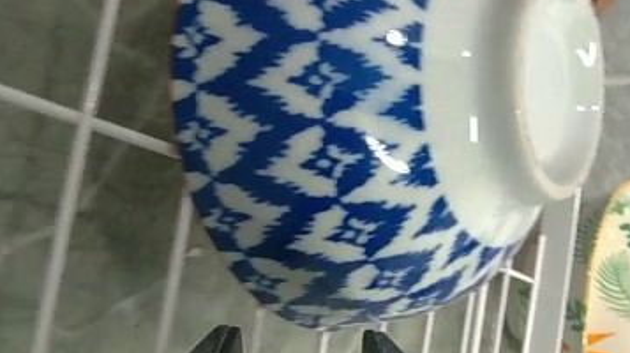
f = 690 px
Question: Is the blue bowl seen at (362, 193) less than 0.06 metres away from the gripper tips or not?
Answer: yep

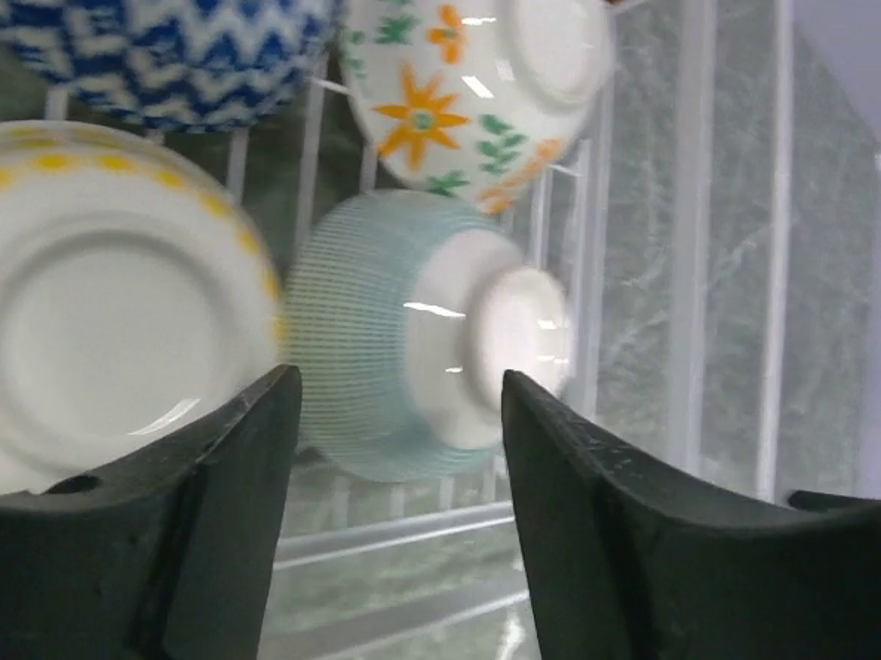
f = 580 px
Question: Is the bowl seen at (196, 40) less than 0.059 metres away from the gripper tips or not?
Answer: nope

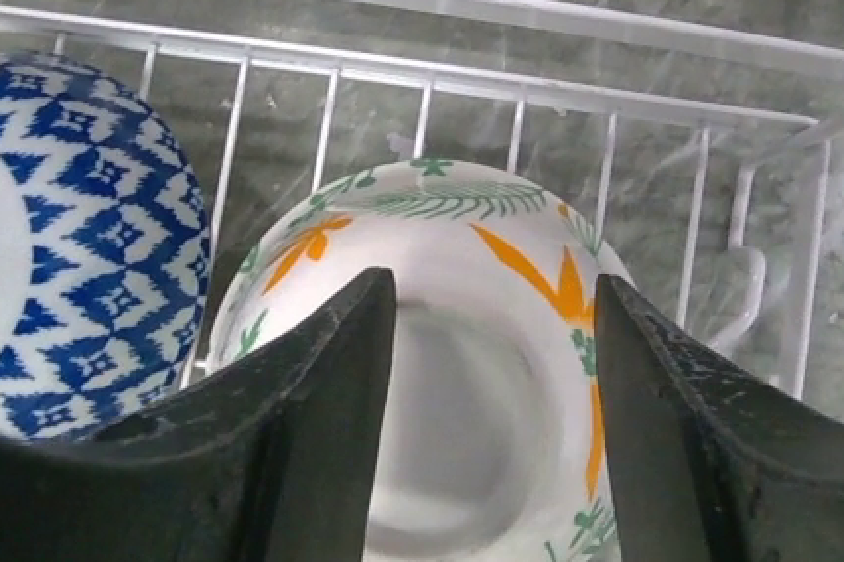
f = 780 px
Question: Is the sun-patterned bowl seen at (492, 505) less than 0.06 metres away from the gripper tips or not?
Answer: yep

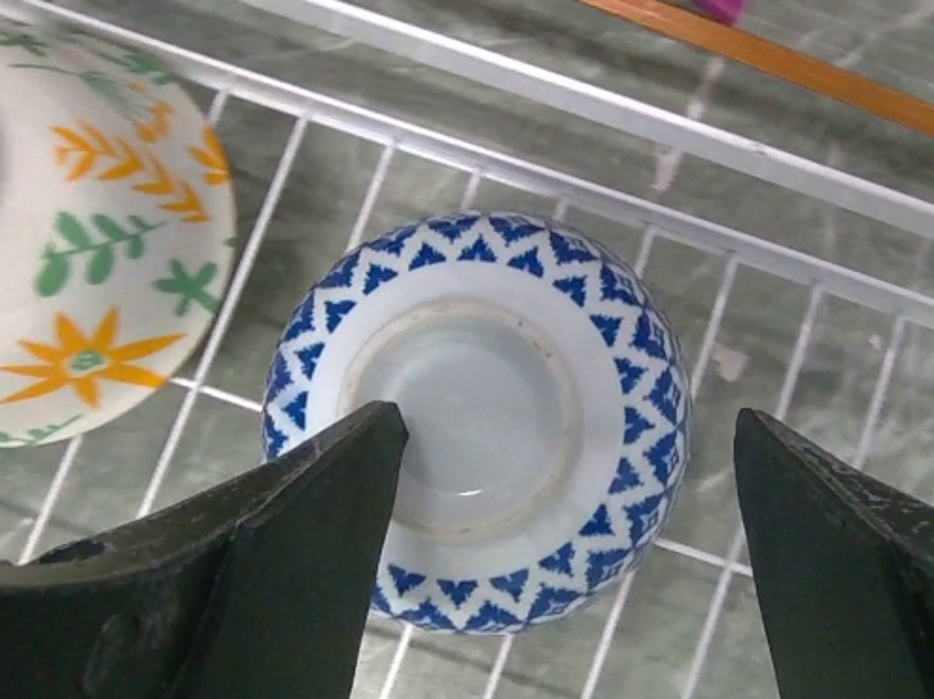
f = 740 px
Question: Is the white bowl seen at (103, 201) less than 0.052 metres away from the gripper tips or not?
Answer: nope

